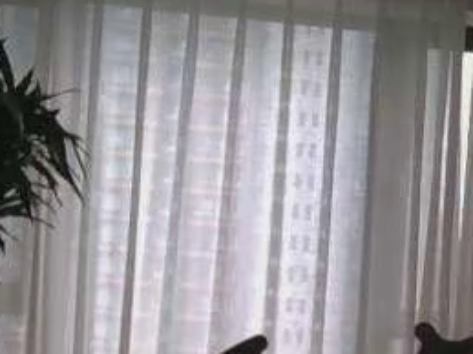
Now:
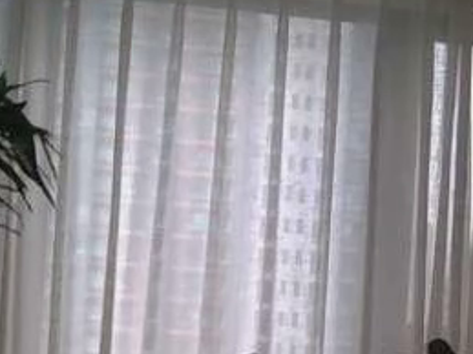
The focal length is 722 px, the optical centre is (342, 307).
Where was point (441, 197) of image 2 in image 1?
[432, 193]
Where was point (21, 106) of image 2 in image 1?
[54, 113]
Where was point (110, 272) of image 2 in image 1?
[130, 262]
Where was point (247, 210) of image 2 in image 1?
[254, 202]
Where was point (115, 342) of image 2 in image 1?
[135, 323]
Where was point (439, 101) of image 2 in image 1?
[431, 103]
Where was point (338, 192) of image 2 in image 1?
[338, 187]
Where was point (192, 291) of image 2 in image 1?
[204, 277]
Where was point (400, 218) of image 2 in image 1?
[395, 211]
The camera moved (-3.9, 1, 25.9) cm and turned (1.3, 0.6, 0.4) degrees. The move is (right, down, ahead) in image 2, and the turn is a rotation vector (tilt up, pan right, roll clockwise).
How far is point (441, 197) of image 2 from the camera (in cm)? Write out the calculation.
Match in image 1: (432, 193)
Lens distortion: small
Corrected for the turn = (432, 193) rotated by (-1.3, -0.6, -0.4) degrees = (423, 209)
Shift in x = 423 - 441 = -18 px
Pixels from centre = 423 - 342 = 81 px
Depth = (focal length * move right - pixels from centre * move ahead) / shift = (722 * (-3.9) - 81 * 25.9) / (-18) = (-2815.8 - 2097.9) / (-18) = -4913.7 / (-18) = 273.0 cm
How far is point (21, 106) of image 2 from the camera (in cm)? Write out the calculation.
Match in image 1: (54, 113)
Lens distortion: small
Corrected for the turn = (54, 113) rotated by (-1.3, -0.6, -0.4) degrees = (46, 132)
Shift in y = 132 - 106 = 26 px
Pixels from centre = 132 - 307 = -175 px
Depth = (focal length * move down - pixels from centre * move ahead) / shift = (722 * 1 - (-175) * 25.9) / 26 = (722 - (-4532.5)) / 26 = 5254.5 / 26 = 202.1 cm
